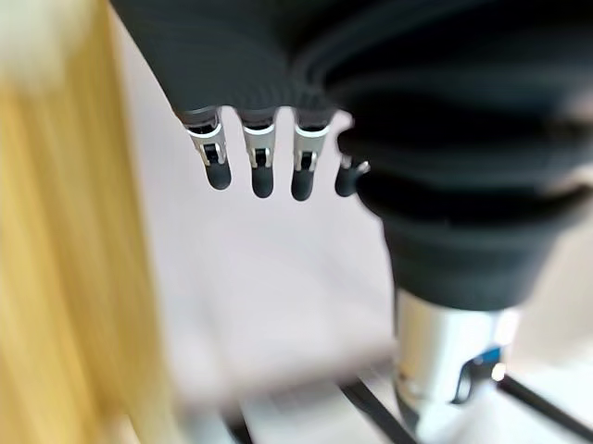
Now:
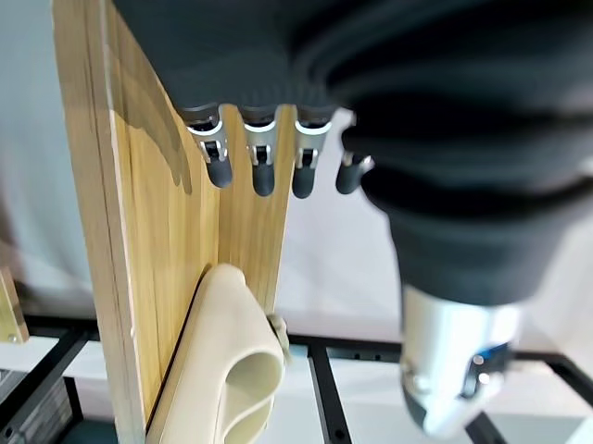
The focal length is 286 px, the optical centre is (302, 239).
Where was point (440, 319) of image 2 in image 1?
on the gripper
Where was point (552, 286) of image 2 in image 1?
hidden
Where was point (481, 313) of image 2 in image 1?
on the gripper
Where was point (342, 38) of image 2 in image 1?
on the gripper
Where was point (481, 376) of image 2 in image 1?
on the gripper
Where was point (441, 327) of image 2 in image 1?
on the gripper
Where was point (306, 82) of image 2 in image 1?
on the gripper
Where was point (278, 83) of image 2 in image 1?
on the gripper
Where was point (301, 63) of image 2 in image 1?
on the gripper
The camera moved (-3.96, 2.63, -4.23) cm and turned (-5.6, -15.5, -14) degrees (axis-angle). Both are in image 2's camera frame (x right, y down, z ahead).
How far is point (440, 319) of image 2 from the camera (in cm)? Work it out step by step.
In image 1: it moves with the camera, so can't triangulate
Depth ≈ 7.2 cm
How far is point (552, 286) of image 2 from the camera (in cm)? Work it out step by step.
In image 1: hidden, so can't triangulate
Depth ≈ 45.9 cm
